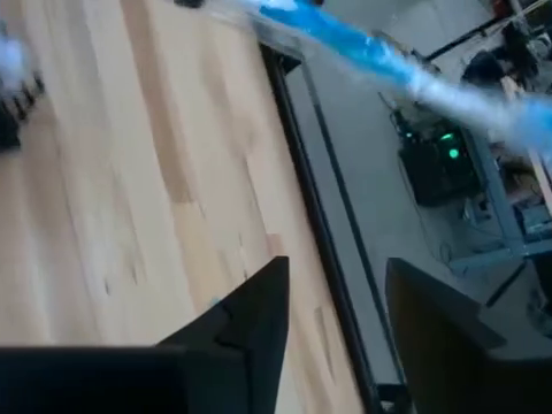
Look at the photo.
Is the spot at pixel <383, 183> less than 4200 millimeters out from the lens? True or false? true
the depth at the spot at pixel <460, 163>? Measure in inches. 90.2 inches
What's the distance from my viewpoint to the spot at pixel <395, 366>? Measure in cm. 205.9 centimeters
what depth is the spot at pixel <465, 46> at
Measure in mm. 3009 millimeters
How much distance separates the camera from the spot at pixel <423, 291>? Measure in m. 0.079 meters
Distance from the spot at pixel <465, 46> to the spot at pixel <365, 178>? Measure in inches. 65.2 inches
